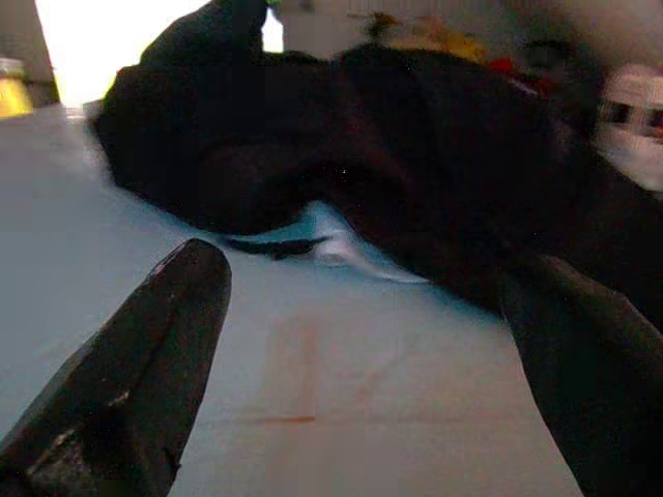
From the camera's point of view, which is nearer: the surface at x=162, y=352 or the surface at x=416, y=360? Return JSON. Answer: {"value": "surface at x=162, y=352"}
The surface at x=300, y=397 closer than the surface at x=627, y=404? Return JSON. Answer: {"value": false}
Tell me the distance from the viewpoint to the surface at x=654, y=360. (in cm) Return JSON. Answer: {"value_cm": 6.2}
